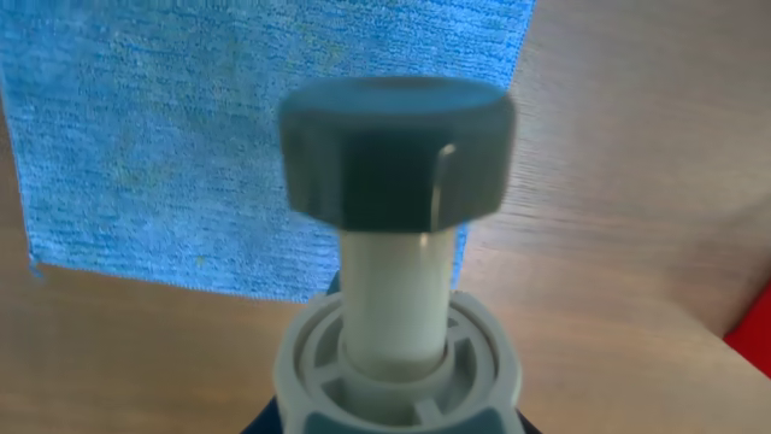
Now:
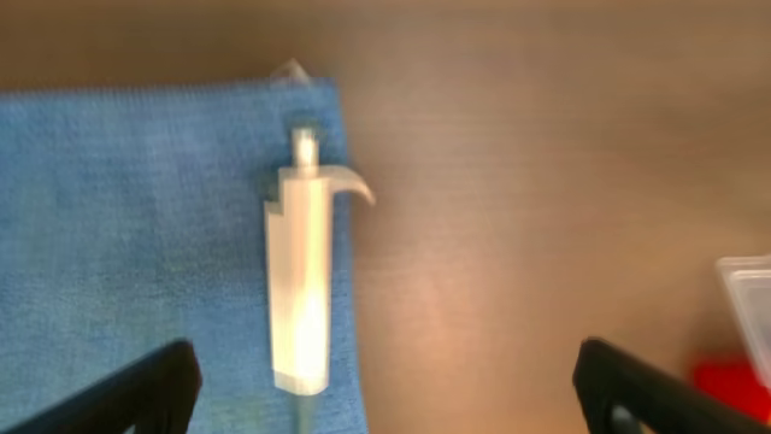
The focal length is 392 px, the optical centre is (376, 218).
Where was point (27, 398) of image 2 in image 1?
[198, 85]
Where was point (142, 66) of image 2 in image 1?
out of view
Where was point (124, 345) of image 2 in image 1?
[292, 61]
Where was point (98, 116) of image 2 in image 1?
out of view
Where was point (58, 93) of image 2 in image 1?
out of view
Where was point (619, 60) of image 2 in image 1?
out of view
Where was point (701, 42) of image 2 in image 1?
out of view
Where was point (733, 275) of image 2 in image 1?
out of view
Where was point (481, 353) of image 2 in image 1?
[590, 186]
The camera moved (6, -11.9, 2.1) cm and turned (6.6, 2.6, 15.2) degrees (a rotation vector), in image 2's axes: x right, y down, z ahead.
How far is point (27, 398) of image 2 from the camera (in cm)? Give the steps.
Same point in image 1: (198, 85)
Lens distortion: small
Corrected for the turn = (198, 85) rotated by (-6.6, -2.6, -15.2) degrees = (158, 184)
Shift in y = 184 − 398 = -214 px
Pixels from centre = 184 − 218 = -34 px
Depth = (focal length × move down − pixels from centre × move ahead) / shift = (392 × (-11.9) − (-34) × 2.1) / (-214) = (-4664.8 − (-71.4)) / (-214) = -4593.4 / (-214) = 21.5 cm
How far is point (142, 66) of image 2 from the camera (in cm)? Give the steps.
Same point in image 1: out of view, so can't triangulate
Estimated depth ≈ 18.9 cm
